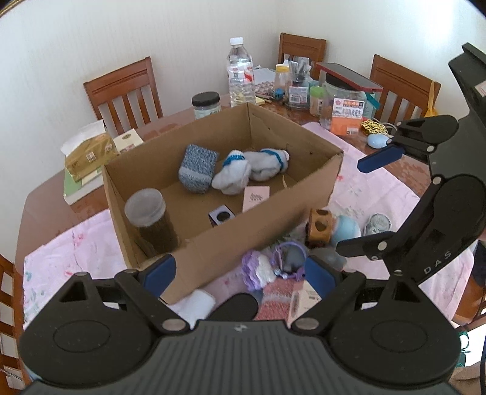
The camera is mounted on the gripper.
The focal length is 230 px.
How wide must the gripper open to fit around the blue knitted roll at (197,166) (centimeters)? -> 5.9
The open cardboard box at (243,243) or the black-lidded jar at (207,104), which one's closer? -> open cardboard box
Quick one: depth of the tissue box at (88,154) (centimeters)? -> 41.9
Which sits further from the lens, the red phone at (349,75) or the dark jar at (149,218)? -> red phone
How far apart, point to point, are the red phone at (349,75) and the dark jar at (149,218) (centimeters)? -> 46.6
